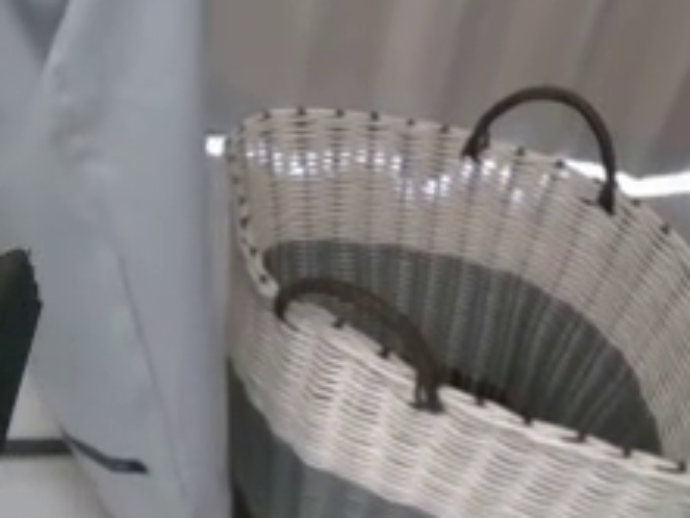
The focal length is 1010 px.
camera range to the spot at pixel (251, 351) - 816 mm.
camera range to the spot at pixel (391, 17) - 1566 mm.
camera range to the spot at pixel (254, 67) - 1576 mm.
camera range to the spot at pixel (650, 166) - 1873 mm.
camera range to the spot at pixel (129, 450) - 744 mm.
